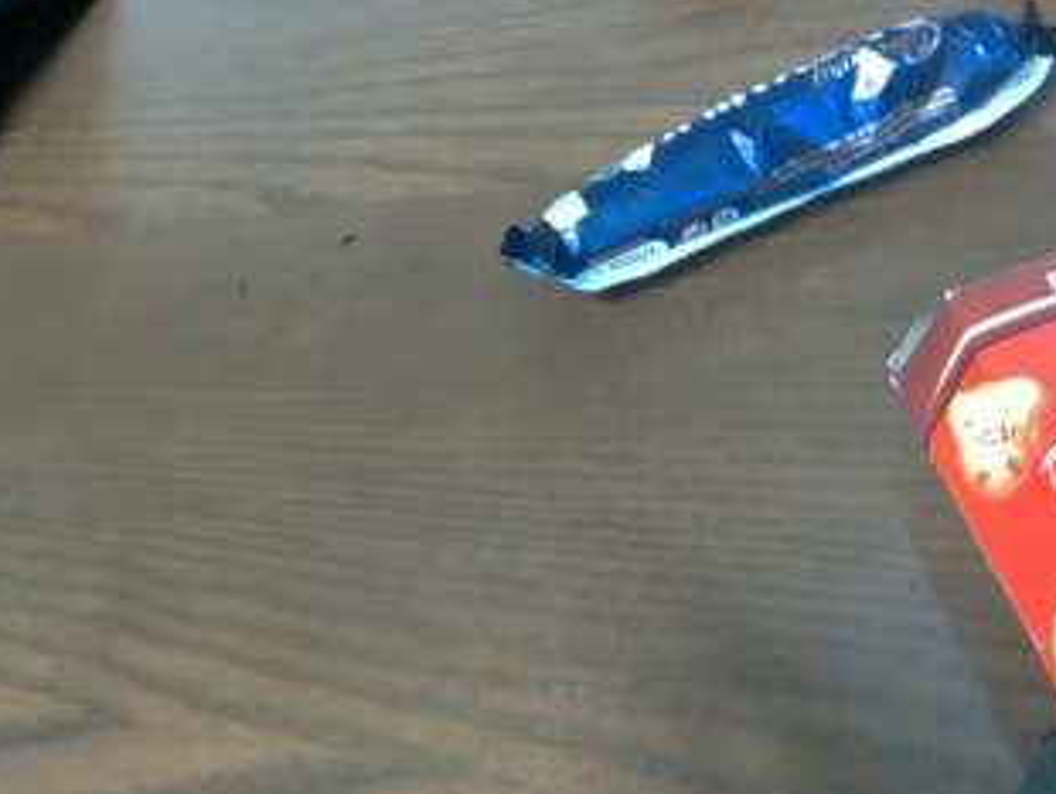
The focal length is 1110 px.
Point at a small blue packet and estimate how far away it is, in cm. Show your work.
Location: (918, 86)
Endpoints: (759, 86), (807, 199)
Span in pixels = sqrt((807 - 759)**2 + (199 - 86)**2) = 123 px
Physical span ~ 3.1 cm
Depth = focal length * physical span / span in pixels = 1110 * 3.1 / 123 = 28.0 cm
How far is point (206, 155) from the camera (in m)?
0.425
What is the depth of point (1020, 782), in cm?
19.3
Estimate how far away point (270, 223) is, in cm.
38.1
